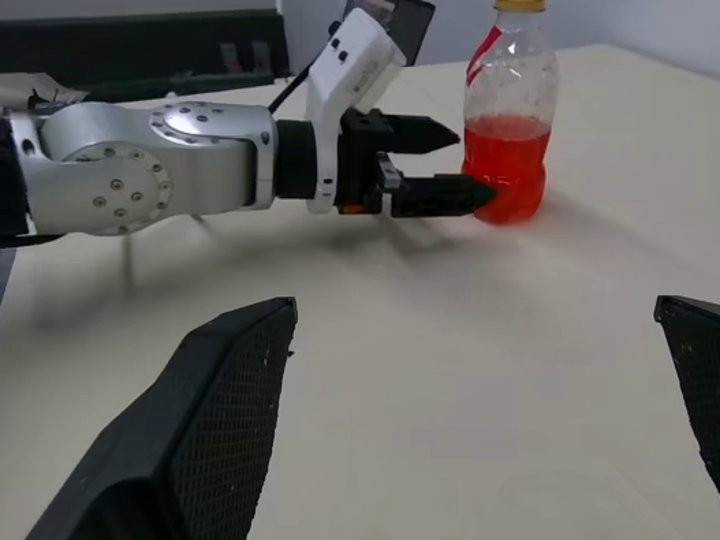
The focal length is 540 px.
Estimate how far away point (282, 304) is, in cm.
9.6
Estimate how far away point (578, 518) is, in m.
0.20
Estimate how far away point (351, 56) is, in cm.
28.5
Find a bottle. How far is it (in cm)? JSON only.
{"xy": [510, 97], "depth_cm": 33.1}
